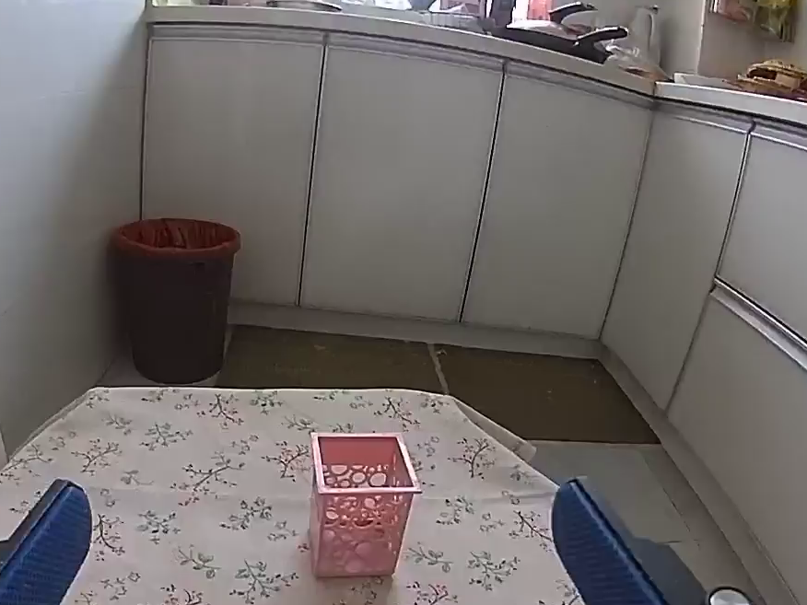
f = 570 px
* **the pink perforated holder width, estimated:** 0.08 meters.
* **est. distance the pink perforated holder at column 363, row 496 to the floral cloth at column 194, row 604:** 0.16 meters.
